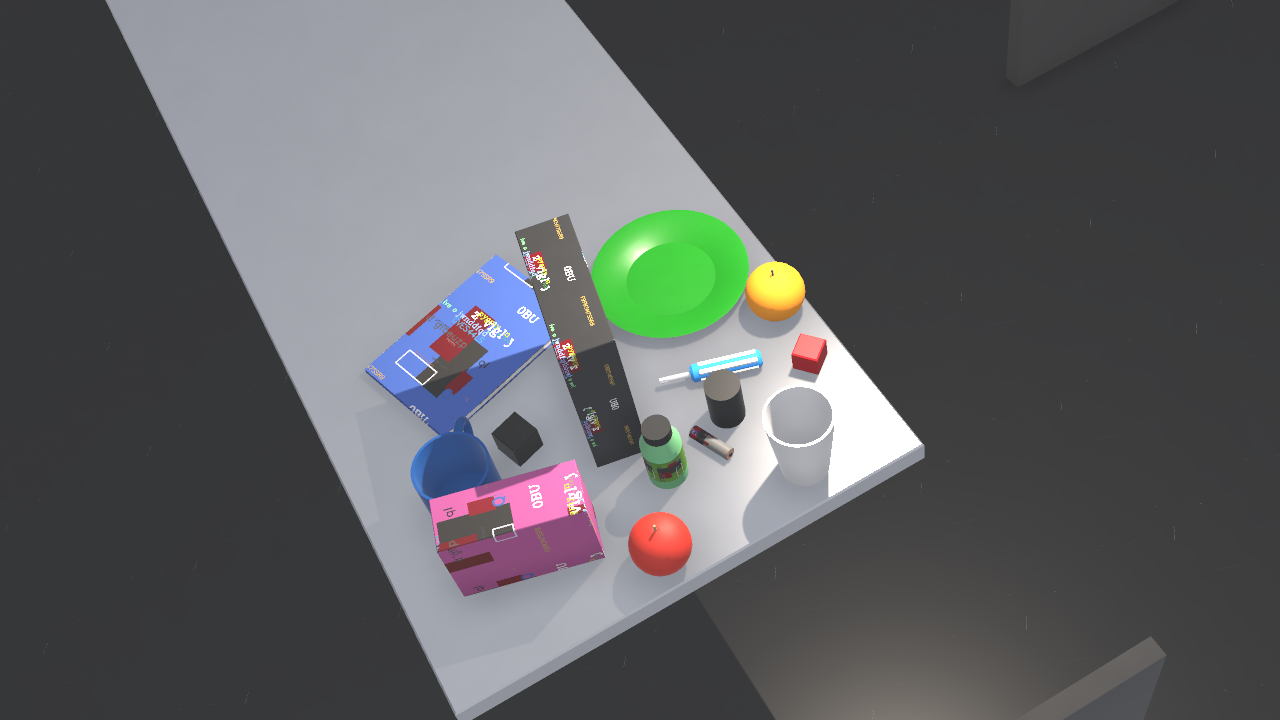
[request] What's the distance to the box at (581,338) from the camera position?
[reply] Around 1.38 metres.
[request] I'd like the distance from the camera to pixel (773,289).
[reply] Around 1.56 metres.
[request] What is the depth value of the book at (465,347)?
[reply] Around 1.65 metres.
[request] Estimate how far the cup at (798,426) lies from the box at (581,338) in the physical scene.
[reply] Around 0.26 metres.
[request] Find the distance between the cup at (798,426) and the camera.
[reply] Around 1.49 metres.
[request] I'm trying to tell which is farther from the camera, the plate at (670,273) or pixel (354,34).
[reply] Pixel (354,34).
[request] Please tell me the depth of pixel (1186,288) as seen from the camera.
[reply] Around 2.60 metres.
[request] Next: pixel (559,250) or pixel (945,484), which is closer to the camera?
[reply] Pixel (559,250).
